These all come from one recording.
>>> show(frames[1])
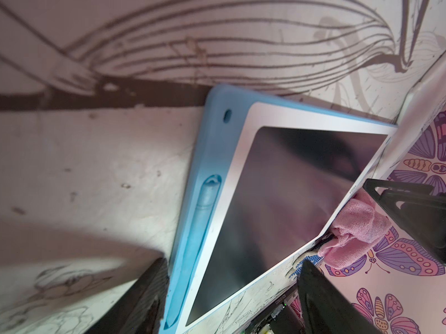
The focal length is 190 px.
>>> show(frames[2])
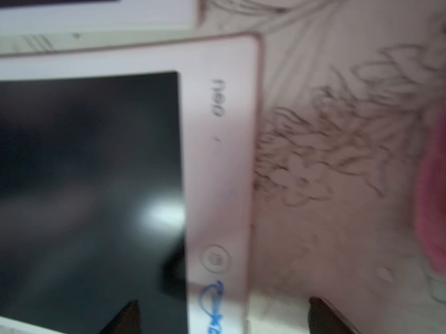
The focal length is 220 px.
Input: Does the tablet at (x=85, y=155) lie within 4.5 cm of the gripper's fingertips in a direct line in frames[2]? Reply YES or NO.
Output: NO.
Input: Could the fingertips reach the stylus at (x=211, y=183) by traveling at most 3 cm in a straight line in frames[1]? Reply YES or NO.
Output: NO.
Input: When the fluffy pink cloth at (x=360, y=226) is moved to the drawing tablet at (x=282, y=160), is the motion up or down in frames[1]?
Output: Up.
